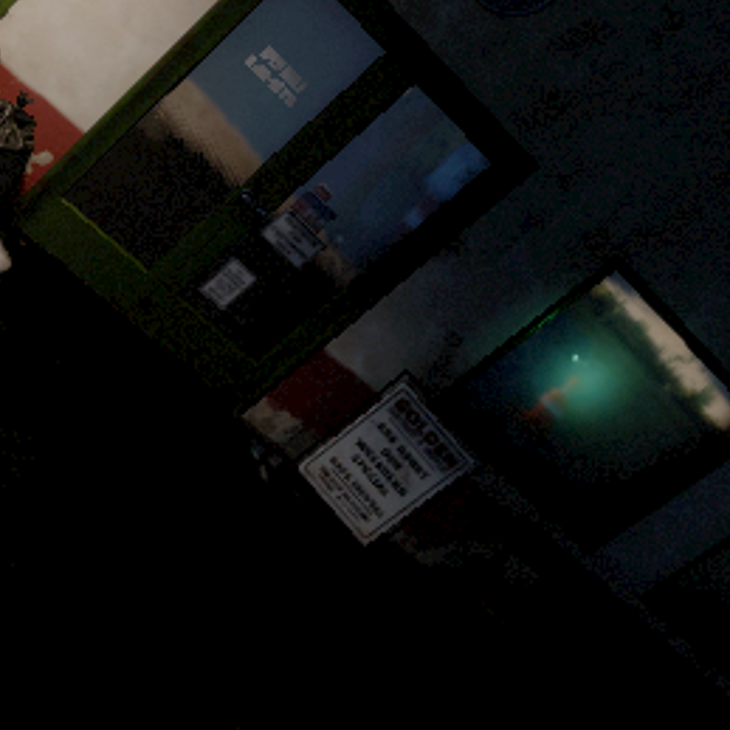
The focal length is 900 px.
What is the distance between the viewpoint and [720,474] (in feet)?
21.0

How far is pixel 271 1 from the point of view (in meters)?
4.69

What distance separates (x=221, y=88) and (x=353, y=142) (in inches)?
32.6

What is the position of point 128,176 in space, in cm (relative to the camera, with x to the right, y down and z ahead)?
(-141, -114, 525)

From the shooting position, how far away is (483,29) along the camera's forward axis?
15.4 feet

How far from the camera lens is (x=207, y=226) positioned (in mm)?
5415

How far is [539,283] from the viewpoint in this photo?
5578mm

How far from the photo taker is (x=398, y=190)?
533cm

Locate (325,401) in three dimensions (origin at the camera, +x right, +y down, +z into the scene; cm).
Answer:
(-26, 19, 604)

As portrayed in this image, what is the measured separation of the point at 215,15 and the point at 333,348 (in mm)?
2204

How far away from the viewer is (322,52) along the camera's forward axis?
4.85 m

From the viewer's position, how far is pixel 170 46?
4.73m

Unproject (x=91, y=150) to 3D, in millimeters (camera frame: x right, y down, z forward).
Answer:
(-1603, -1269, 5137)

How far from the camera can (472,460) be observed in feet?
18.7
